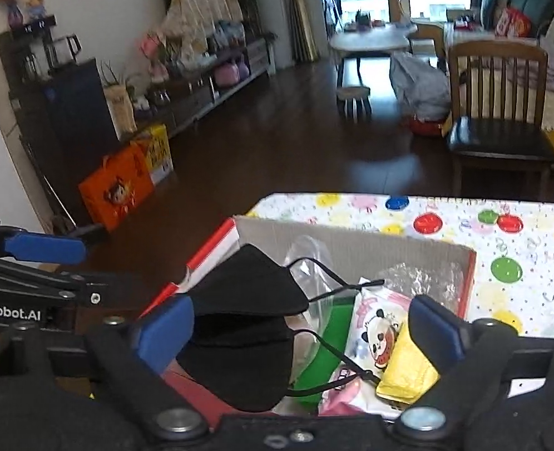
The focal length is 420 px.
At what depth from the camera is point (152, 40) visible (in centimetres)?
283.8

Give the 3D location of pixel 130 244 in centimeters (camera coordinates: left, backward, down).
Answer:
(73.6, -200.8, 10.1)

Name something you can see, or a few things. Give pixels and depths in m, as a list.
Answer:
- green packet [316,368]: 0.288 m
- black face mask [245,348]: 0.307 m

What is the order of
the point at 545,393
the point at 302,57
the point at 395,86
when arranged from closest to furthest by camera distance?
the point at 545,393 < the point at 395,86 < the point at 302,57

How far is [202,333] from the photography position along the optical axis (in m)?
0.315

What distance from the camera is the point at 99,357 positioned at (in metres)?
0.082

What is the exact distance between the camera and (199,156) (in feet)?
9.158

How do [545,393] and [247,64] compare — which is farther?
[247,64]

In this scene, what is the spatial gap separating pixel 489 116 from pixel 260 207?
137.6cm

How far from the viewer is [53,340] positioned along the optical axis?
0.289 feet

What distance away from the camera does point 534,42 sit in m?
1.696

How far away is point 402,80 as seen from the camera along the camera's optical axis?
2.327 meters

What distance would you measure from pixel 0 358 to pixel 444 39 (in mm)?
4336

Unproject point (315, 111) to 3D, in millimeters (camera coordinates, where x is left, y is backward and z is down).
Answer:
(-298, -3167, -889)

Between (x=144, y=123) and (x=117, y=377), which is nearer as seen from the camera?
(x=117, y=377)

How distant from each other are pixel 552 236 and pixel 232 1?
399.4 centimetres

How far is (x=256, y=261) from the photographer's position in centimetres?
36.9

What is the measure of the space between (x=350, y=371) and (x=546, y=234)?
1.303ft
